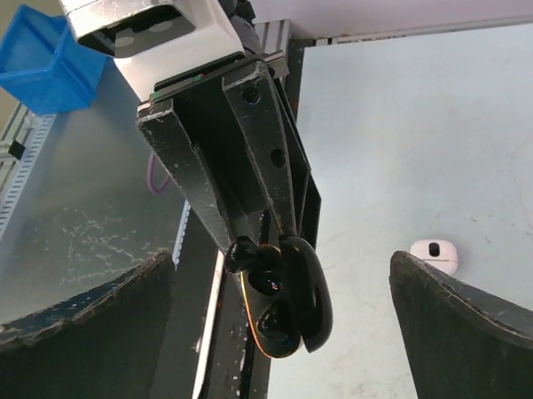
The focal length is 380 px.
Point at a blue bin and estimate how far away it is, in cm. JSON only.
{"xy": [45, 68], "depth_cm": 65.4}
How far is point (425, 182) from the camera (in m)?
0.524
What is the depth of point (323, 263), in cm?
50.5
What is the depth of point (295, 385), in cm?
44.5
